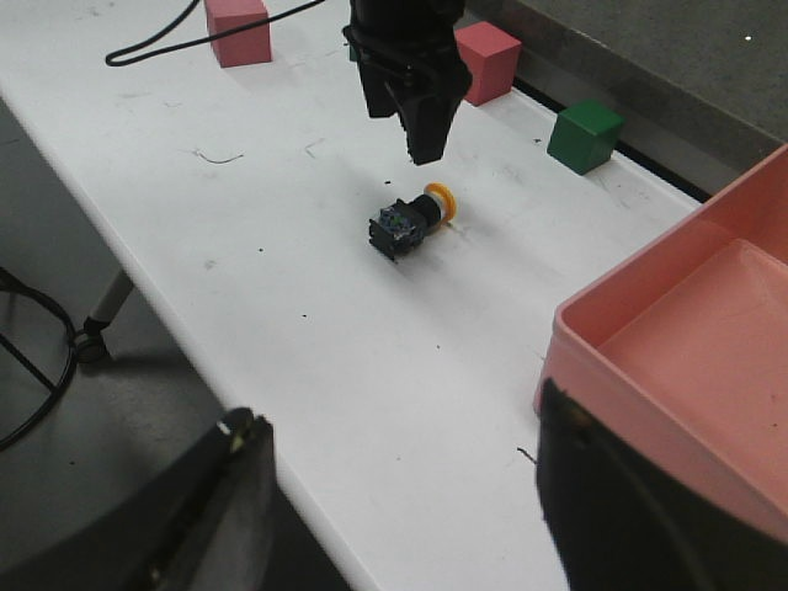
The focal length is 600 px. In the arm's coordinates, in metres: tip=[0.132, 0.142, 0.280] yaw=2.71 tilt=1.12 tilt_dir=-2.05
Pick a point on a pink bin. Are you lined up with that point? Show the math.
Pink bin: at (669, 347)
Spot straight below the gripper: below the picture
Gap right in the picture ≈ 0.237 m
Gap up in the picture ≈ 0.234 m
Picture right, in the arm's axes = (cos(yaw), sin(yaw)) = (cos(2.71), sin(2.71)) = (-0.908, 0.418)
Picture up, in the arm's axes = (-sin(yaw), cos(yaw)) = (-0.418, -0.908)
Move = gap right × picture right + gap up × picture up = 0.237 × (-0.908, 0.418) + 0.234 × (-0.418, -0.908) = (-0.313, -0.113) m
Target = tip + move = (0.132, 0.142) + (-0.313, -0.113) = (-0.181, 0.029) m
Distance to move = √((-0.313)² + (-0.113)²) = 0.333 m
Lined up (within 0.02 m)? 0.333 ≥ 0.02, so no
